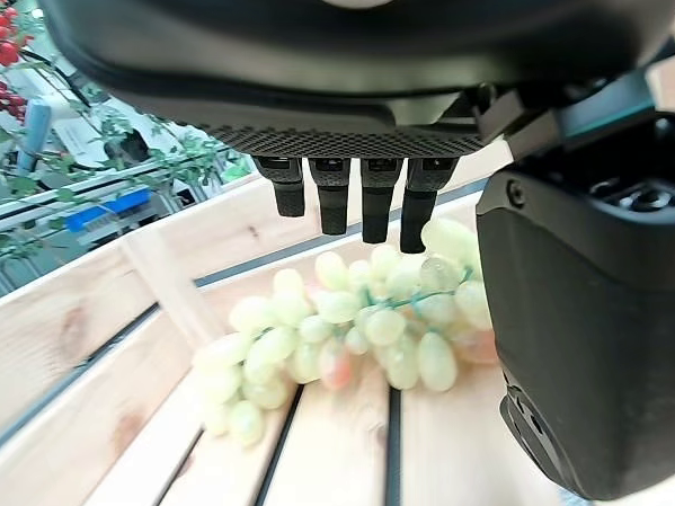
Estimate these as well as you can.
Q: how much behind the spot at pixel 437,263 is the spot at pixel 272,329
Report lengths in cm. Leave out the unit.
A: 4
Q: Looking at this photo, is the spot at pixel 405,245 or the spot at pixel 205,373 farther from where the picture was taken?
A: spot at pixel 205,373
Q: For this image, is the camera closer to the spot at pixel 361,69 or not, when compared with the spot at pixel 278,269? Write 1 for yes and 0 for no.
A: 1
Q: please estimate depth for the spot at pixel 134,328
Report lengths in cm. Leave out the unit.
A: 30
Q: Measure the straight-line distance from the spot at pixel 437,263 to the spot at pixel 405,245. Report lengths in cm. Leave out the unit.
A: 4
